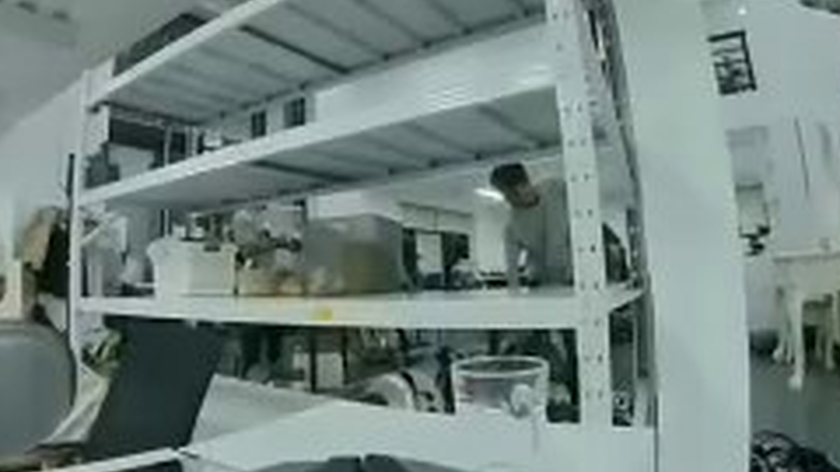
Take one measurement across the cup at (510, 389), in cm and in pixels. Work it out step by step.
Physical span ≈ 7.5 cm
Edge pixels: (453, 389), (547, 389)
Span in pixels = 547 - 453 = 94 px
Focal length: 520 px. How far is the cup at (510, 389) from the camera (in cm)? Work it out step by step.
Depth = focal length · physical span / span in pixels = 520 · 7.5 / 94 = 41.5 cm
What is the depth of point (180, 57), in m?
1.63
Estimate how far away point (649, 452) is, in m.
0.45
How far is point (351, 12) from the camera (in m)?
1.48
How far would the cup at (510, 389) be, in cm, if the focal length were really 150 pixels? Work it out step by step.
Depth = focal length · physical span / span in pixels = 150 · 7.5 / 94 = 12.0 cm
